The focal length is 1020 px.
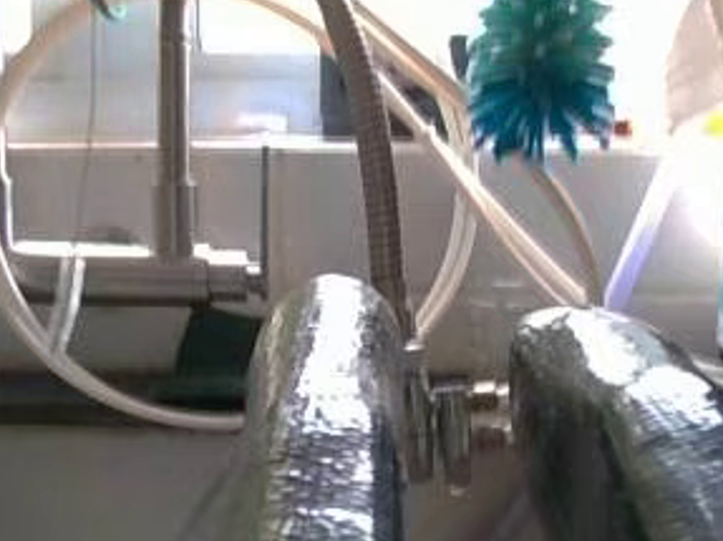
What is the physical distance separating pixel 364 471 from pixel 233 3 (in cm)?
45.0

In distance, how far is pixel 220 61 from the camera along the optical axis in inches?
24.01

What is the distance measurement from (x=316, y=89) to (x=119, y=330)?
0.186 meters

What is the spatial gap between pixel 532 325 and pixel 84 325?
45.4 cm

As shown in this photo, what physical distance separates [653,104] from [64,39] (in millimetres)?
309

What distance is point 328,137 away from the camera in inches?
22.72

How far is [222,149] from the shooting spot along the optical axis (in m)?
0.522

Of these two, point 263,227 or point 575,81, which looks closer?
point 575,81

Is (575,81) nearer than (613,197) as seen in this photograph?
Yes

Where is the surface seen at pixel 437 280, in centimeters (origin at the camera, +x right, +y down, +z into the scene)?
(3.9, 0.6, 53.0)

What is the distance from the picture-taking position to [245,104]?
603 mm

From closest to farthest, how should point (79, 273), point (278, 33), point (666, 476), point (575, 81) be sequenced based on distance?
point (666, 476) < point (575, 81) < point (79, 273) < point (278, 33)

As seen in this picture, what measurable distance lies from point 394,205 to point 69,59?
244 millimetres

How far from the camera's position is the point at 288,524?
0.062m

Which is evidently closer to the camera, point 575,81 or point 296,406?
point 296,406

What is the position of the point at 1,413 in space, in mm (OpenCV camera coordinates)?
(-181, 72, 498)

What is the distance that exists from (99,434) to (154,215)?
0.113 metres

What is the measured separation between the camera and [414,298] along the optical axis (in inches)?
21.54

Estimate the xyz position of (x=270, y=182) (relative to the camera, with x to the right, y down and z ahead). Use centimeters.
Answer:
(-4.7, -4.5, 52.7)

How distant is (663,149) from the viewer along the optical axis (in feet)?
1.758

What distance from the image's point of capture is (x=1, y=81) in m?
0.494

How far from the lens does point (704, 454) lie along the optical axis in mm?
67

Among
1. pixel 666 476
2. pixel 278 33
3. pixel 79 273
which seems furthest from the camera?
pixel 278 33
